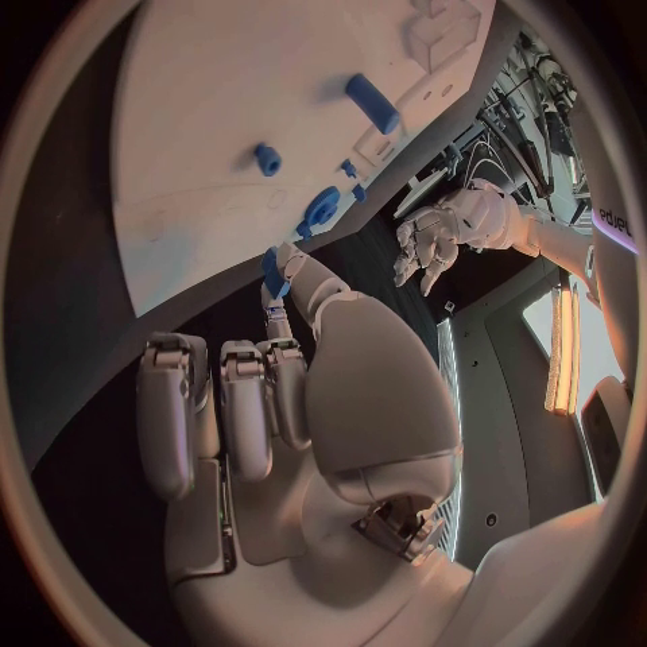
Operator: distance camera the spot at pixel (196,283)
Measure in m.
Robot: The camera is 0.170 meters from the spot at pixel (196,283).
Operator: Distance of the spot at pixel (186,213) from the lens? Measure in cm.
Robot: I'd estimate 9.4 centimeters.
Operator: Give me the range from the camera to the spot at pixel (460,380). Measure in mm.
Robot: 1659 millimeters.
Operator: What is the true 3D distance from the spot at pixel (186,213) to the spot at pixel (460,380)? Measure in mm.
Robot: Best guess: 2394 millimeters.
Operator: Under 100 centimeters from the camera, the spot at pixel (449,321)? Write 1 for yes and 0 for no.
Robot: 0
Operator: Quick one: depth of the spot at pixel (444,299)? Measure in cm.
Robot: Maybe 244.8 centimeters.
